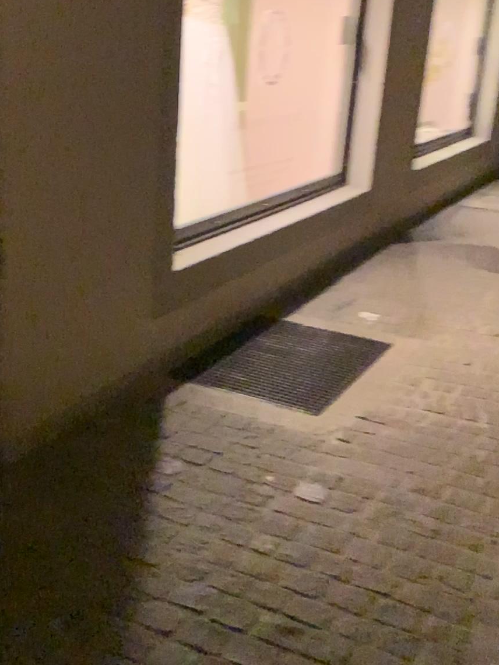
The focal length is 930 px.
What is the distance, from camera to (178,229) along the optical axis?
3.46 m

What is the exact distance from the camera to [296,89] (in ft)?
15.2

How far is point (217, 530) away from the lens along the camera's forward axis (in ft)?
8.29

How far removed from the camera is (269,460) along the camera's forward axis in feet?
9.68

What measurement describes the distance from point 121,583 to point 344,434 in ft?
3.77

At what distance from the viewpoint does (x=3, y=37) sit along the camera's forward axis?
2336mm

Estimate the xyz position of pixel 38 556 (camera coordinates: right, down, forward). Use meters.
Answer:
(-0.53, 0.56, 2.32)

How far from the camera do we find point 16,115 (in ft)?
8.03

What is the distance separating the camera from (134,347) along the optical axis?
129 inches

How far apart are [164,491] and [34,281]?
72 cm

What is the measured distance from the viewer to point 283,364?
3737 millimetres

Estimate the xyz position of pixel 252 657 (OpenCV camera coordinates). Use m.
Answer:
(0.01, 0.71, 2.05)

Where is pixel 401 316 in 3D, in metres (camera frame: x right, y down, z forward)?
(0.71, -0.08, 4.42)

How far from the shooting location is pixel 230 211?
4.09m

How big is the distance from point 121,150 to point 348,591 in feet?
4.98
